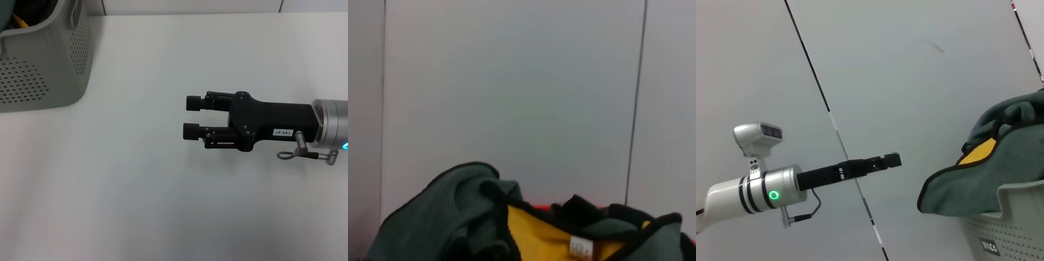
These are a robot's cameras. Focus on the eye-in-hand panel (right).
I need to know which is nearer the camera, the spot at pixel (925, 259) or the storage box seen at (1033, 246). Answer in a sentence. Of the storage box seen at (1033, 246) and the spot at pixel (925, 259), the one nearer the lens is the storage box seen at (1033, 246).
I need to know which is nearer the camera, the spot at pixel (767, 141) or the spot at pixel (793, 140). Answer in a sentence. Of the spot at pixel (793, 140) and the spot at pixel (767, 141), the one nearer the lens is the spot at pixel (767, 141).
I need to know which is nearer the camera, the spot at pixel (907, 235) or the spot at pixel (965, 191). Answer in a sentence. Of the spot at pixel (965, 191) and the spot at pixel (907, 235), the one nearer the lens is the spot at pixel (965, 191).
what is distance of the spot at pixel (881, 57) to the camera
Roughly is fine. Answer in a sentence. The spot at pixel (881, 57) sits 73 cm from the camera.
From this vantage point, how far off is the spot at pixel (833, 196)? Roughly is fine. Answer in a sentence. Looking through the camera, the spot at pixel (833, 196) is about 71 cm away.
